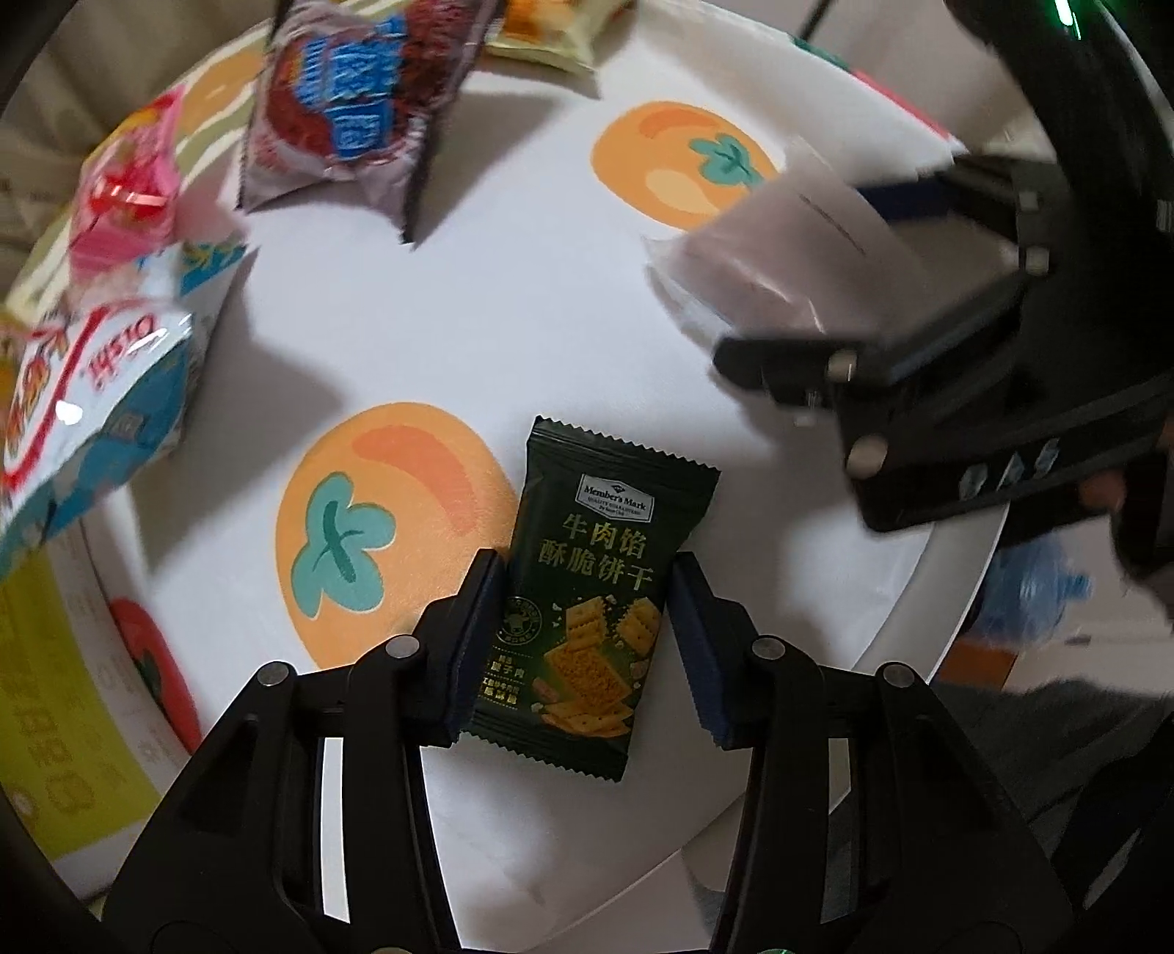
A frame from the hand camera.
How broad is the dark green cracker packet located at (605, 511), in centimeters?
4.2 cm
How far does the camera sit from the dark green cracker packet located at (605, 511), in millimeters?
119 mm
